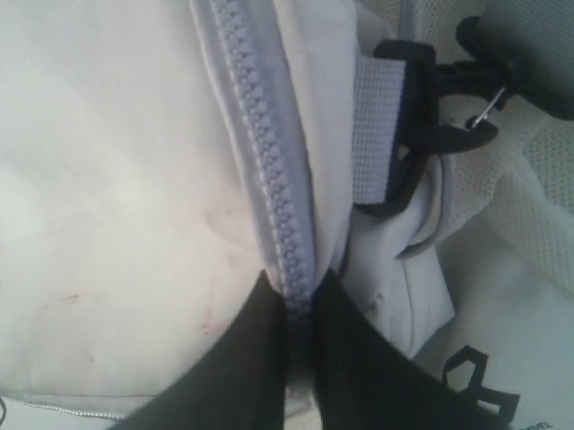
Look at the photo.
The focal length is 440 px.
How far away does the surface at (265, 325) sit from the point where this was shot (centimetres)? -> ~8.7 cm
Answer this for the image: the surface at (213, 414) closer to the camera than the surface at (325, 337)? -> yes
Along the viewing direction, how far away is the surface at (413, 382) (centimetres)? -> ~6.7 cm
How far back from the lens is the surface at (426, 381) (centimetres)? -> ~6.9 cm
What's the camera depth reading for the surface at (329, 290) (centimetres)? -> ~10.1 cm
